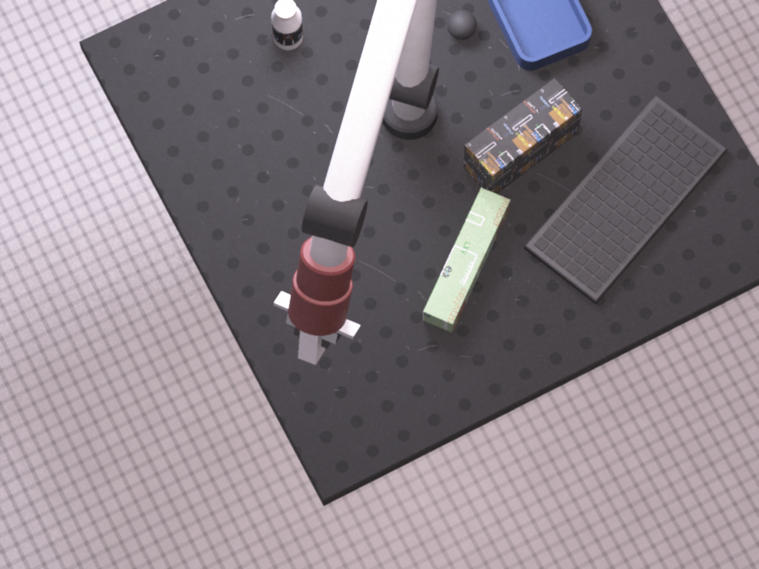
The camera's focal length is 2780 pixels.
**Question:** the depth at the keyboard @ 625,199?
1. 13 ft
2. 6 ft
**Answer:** 1

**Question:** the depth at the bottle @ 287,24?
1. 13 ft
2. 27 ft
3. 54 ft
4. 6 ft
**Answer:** 1

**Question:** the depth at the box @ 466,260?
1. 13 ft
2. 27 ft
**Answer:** 1

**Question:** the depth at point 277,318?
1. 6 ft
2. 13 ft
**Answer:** 2

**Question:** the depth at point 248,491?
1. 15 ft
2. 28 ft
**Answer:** 1

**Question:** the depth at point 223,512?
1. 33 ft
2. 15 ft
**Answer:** 2

